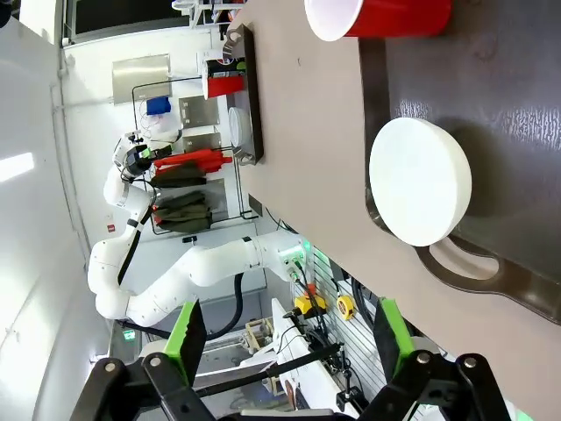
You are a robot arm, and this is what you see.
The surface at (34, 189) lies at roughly 2.51 m from the camera.
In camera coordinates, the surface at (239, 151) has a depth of 1.00 m.
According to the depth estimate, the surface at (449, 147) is 0.22 m from the camera.
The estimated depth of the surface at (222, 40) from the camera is 3.51 m.
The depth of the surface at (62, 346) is 2.58 m.
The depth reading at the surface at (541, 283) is 0.19 m.
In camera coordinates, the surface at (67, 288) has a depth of 2.98 m.
